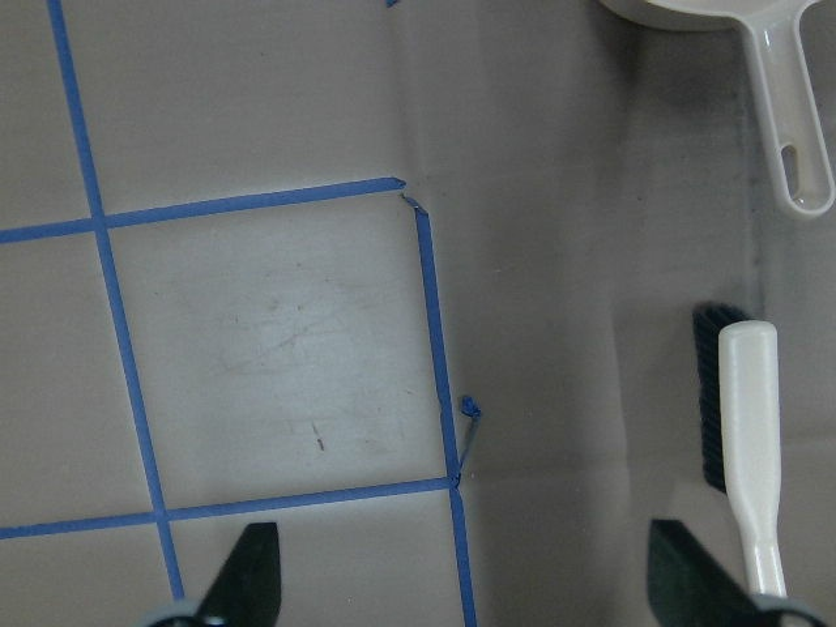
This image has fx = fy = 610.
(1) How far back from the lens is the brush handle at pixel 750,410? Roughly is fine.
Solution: 42 centimeters
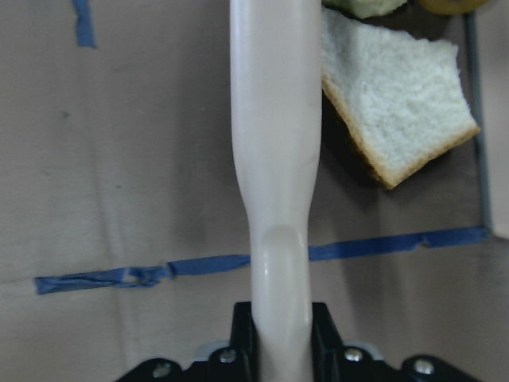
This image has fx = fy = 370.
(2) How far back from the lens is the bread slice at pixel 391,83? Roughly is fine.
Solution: 19 centimeters
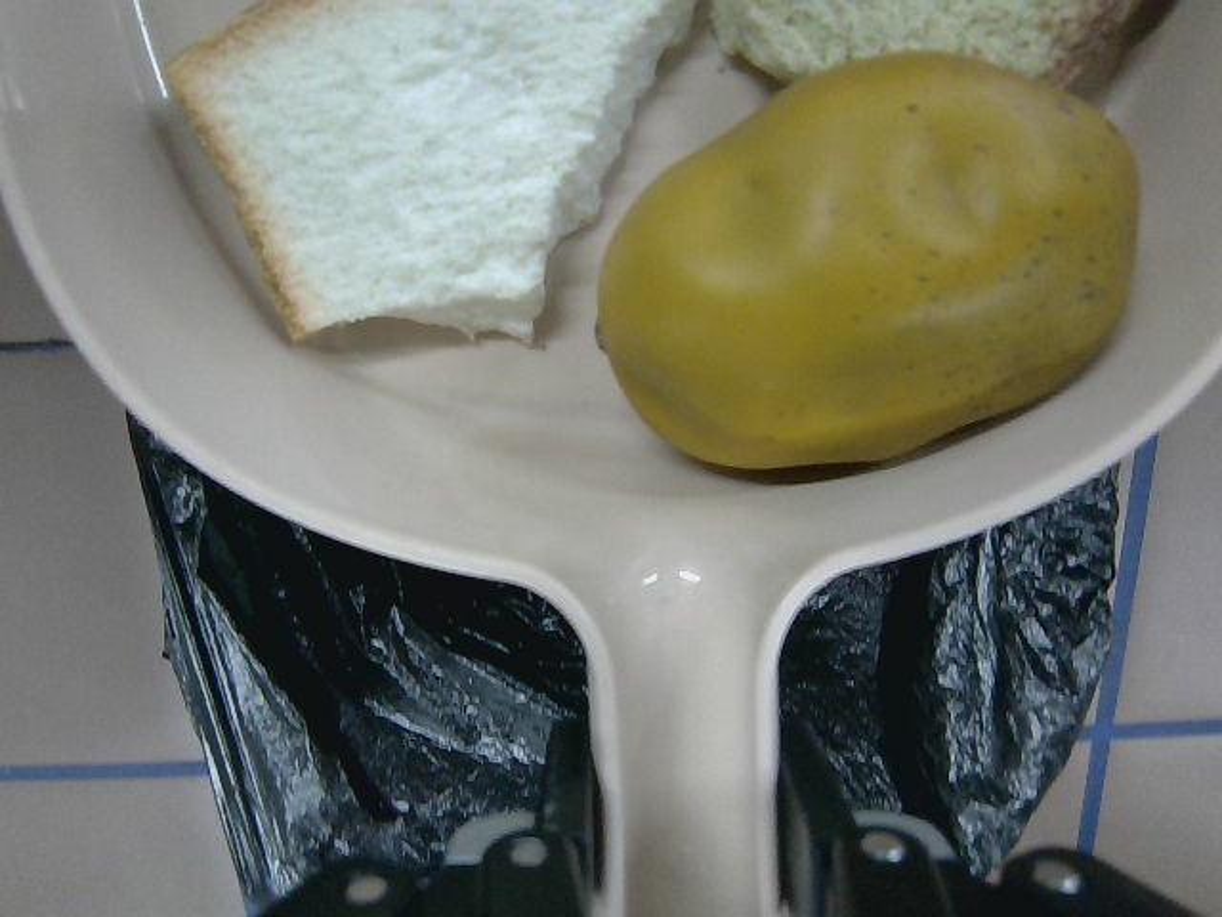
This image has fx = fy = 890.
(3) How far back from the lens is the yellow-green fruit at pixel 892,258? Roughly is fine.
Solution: 14 centimeters
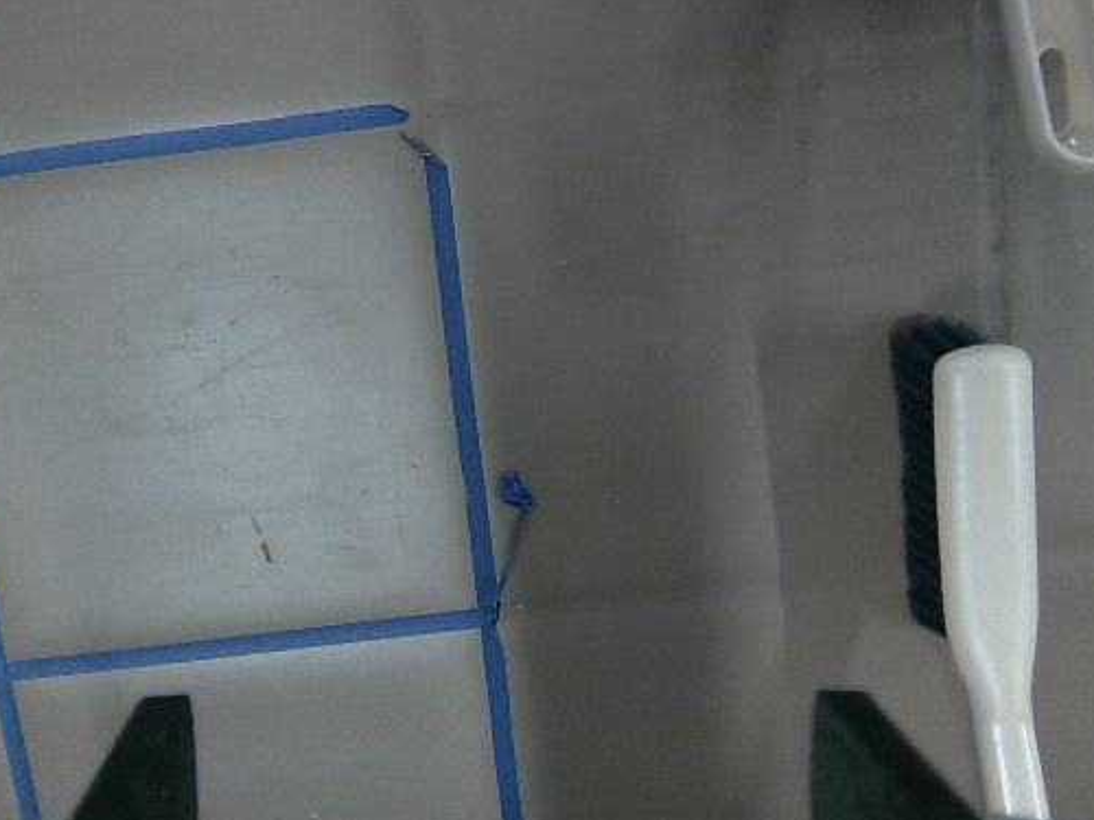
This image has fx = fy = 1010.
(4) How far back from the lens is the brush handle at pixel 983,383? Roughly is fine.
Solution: 41 centimeters
